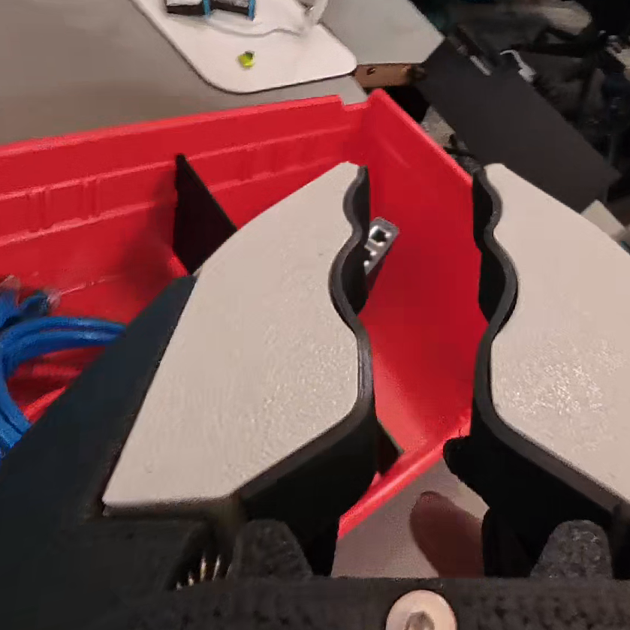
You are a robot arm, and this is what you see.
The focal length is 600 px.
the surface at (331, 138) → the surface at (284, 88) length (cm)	17
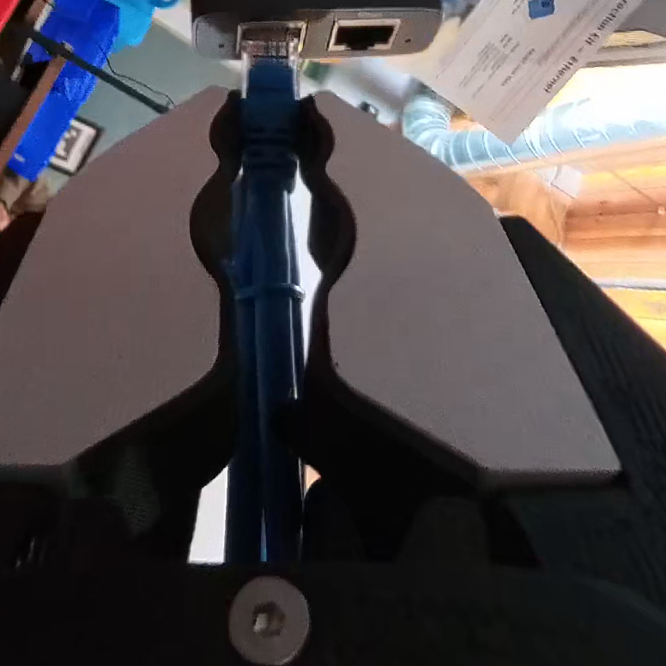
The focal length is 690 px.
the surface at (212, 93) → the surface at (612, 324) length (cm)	7
